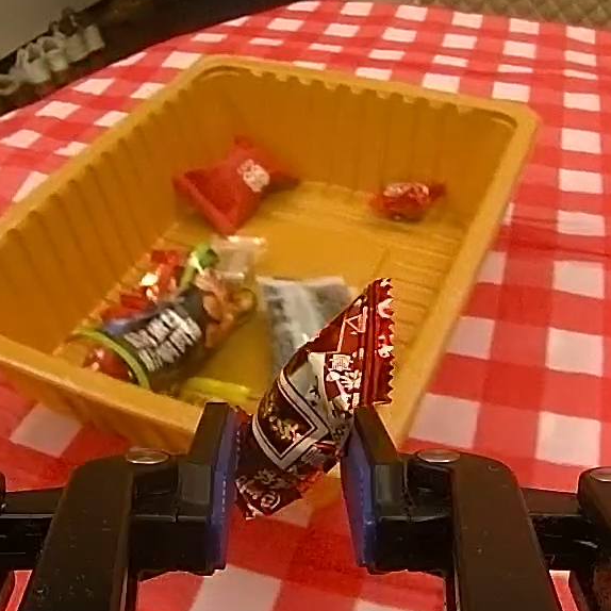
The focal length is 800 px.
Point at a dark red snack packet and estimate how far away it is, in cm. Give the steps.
Position in the image: (227, 193)
Opposite edges: (199, 209), (268, 153)
Span in pixels = √((268 − 199)² + (209 − 153)²) = 89 px
Physical span ≈ 5.3 cm
Distance = focal length × physical span / span in pixels = 800 × 5.3 / 89 = 47.6 cm
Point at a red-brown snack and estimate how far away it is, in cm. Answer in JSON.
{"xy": [405, 198], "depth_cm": 44.1}
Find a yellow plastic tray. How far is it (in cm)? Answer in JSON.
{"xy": [67, 246], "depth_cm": 38.3}
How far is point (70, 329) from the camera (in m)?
0.38
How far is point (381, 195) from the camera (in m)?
0.45
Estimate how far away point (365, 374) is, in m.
0.13
